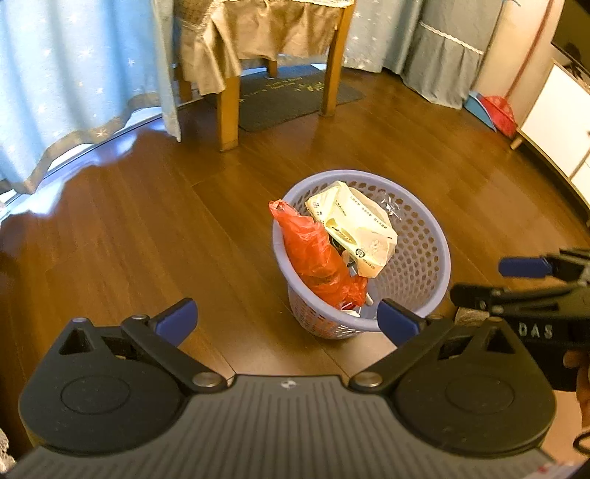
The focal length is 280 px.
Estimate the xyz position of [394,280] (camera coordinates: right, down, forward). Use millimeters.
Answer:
(178, 71, 451)

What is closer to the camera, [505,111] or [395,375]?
[395,375]

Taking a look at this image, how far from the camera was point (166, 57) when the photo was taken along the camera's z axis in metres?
0.43

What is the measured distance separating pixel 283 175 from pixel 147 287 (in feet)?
1.35

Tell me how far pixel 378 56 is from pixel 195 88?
0.91m

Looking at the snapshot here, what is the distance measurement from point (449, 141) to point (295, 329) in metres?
0.98

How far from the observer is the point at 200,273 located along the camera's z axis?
50.5cm

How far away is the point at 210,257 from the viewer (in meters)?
0.53

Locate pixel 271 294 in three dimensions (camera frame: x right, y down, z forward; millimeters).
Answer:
(-34, 101, 500)

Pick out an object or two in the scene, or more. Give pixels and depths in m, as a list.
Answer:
- floor (148,236): 0.535 m
- orange bag (313,254): 0.294 m
- cream pack (356,228): 0.312 m

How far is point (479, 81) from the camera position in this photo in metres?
1.14

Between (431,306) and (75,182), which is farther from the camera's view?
(75,182)

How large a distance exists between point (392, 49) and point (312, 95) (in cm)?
67.1

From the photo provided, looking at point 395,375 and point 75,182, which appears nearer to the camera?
point 395,375

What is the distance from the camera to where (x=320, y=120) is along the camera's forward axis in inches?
33.64

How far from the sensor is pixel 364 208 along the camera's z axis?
32.9 cm

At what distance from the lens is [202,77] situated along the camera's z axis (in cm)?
45.9

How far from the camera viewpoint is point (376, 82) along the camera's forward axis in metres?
1.17
